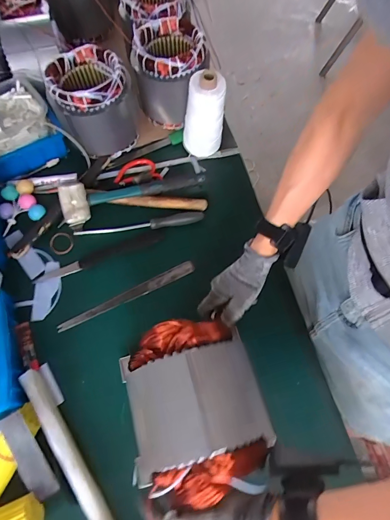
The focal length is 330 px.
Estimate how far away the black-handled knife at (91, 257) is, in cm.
61.7
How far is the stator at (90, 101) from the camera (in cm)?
64.6
